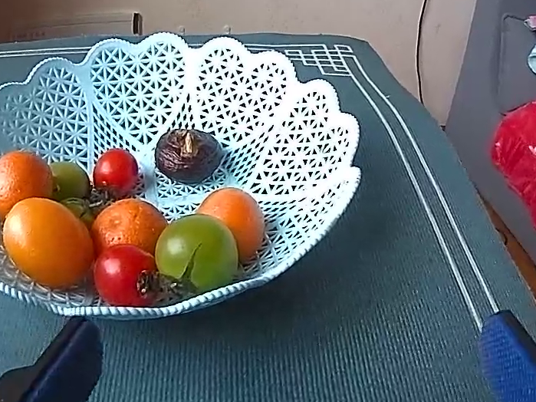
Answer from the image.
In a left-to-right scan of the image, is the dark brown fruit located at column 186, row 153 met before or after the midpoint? before
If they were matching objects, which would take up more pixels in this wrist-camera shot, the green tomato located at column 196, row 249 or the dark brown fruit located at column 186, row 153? the green tomato
